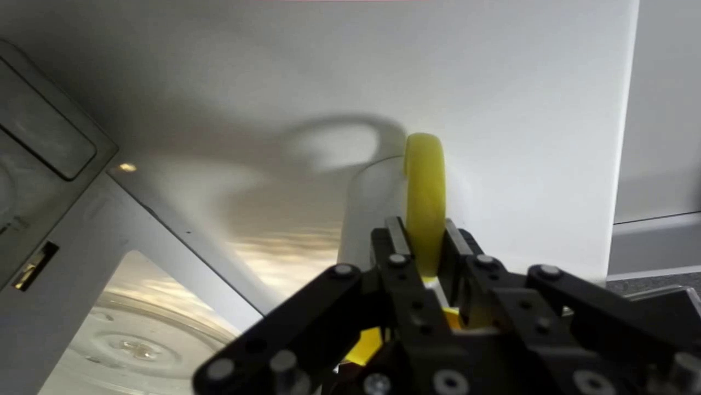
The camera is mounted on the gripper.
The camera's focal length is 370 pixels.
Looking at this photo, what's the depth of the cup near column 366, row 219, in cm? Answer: 19.2
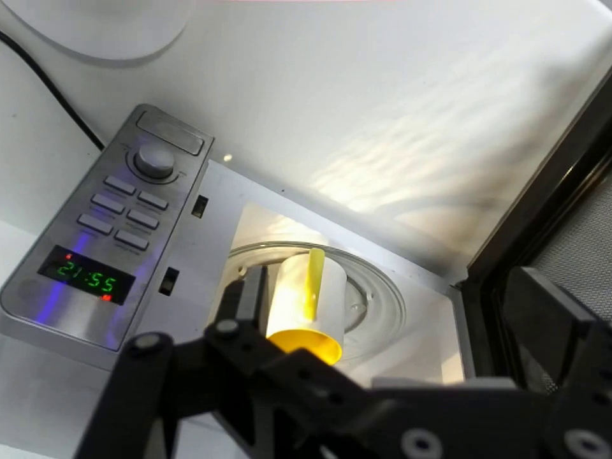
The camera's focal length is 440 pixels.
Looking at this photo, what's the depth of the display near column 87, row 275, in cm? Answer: 28.7
